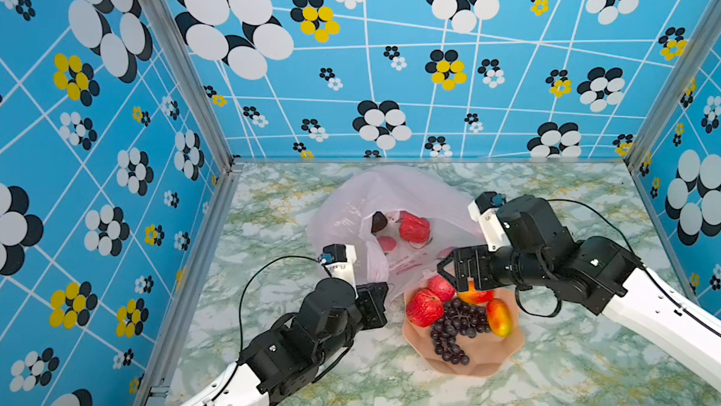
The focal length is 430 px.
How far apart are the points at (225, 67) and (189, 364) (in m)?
0.68
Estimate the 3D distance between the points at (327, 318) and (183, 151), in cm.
72.2
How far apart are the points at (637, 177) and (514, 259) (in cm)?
84.4
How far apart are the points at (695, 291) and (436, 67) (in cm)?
82.0
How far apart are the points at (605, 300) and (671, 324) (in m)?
0.07
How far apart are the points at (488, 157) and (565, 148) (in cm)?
22.2
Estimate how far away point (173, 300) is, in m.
1.01
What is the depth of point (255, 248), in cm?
104.7
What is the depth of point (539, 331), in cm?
90.8
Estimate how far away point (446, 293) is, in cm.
88.0
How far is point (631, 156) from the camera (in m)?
1.23
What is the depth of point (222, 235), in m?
1.07
